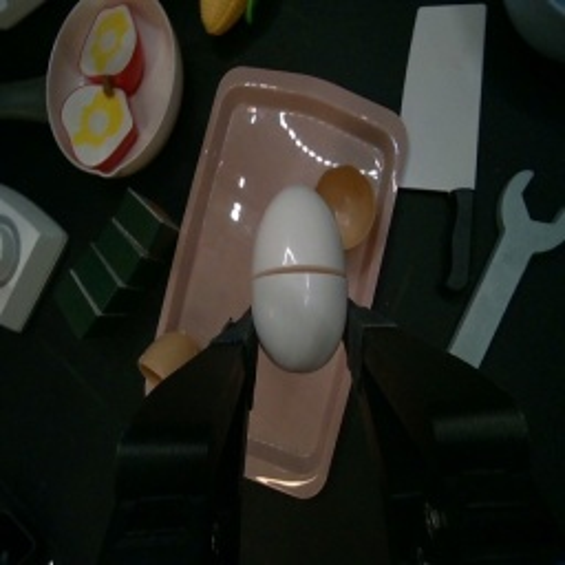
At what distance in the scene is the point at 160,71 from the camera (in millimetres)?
283

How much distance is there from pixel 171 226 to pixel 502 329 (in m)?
0.228

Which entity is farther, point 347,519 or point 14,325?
point 14,325

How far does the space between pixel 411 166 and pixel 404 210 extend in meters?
0.023

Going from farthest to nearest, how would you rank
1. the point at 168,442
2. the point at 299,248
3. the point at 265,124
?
the point at 265,124 > the point at 299,248 > the point at 168,442

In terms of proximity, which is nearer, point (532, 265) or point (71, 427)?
point (532, 265)

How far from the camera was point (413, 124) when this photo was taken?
0.239 m

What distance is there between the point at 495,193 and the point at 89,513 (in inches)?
13.68

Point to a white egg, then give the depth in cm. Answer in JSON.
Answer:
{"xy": [299, 270], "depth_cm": 11.5}

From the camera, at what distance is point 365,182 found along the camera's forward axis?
21.8cm

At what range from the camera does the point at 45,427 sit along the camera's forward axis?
290mm

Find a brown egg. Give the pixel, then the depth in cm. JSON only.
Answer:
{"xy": [347, 204], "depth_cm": 22.7}

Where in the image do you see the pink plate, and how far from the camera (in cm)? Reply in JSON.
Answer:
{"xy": [265, 168], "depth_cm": 26.1}

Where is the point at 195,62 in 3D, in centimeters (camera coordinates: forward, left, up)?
(28.6, 7.2, 13.8)

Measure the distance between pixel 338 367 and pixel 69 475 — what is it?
0.751 ft

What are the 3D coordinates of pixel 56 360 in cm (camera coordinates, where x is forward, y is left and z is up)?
(29.3, 19.3, -4.9)

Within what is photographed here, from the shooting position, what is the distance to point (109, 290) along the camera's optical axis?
24.3 centimetres

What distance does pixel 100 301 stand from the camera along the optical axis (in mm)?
244

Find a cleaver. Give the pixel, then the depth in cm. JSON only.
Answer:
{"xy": [453, 89], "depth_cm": 23.5}

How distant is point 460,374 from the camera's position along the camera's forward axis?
0.086 m

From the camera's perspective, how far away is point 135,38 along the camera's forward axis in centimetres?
26.5
